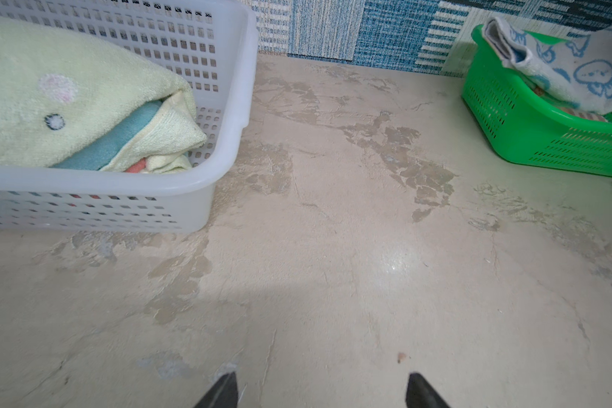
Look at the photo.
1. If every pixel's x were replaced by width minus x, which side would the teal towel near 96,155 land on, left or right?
Right.
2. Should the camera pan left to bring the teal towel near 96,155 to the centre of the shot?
Yes.
